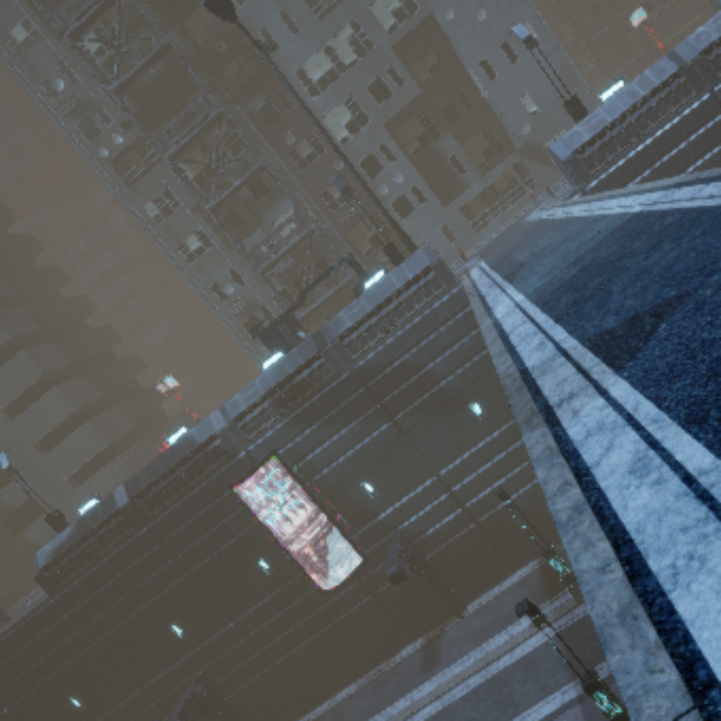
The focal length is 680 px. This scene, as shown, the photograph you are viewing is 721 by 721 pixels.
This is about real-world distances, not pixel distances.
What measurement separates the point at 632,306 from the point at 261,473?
24.5m

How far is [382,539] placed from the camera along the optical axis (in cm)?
3045

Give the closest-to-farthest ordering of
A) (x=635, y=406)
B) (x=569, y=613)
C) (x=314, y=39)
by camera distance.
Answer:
(x=635, y=406), (x=569, y=613), (x=314, y=39)

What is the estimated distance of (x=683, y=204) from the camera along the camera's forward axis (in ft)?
35.2

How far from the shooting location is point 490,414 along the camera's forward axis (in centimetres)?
2892

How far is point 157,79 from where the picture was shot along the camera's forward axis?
4038 cm

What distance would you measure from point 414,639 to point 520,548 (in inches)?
267

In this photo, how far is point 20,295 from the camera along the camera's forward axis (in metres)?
52.4

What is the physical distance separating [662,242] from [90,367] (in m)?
50.5

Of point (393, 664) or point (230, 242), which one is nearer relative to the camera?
point (393, 664)

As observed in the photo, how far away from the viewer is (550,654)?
2342 cm

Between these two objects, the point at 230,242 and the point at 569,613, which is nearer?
the point at 569,613

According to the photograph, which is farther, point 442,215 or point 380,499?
point 442,215

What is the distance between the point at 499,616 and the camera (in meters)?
28.0

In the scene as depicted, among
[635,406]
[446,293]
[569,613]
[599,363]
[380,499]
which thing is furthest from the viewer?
[380,499]

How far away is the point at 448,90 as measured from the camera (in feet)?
145

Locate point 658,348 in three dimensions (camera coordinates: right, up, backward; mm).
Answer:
(2836, 103, -6169)

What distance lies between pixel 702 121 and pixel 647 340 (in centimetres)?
2346

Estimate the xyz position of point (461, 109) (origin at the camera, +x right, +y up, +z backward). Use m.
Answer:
(6.75, 16.22, -44.24)

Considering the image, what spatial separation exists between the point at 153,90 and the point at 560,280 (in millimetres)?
34768

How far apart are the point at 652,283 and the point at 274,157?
34.9 m

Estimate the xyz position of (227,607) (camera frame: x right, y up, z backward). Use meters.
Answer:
(-6.05, -11.64, -32.17)

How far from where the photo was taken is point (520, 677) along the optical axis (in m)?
23.5
